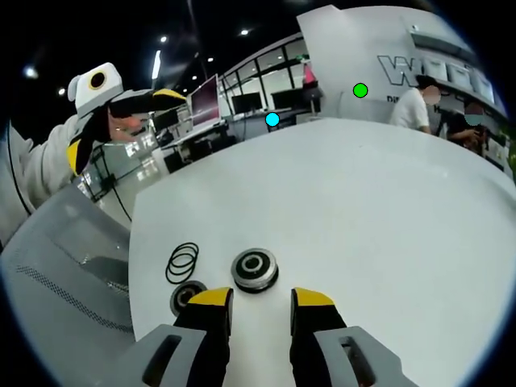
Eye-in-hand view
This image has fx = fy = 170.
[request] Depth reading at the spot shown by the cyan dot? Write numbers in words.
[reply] one hundred ninety-seven centimetres
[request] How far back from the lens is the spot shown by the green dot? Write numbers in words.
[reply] one hundred fifty-seven centimetres
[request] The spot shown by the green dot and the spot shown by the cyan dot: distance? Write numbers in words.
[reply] one hundred thirty centimetres
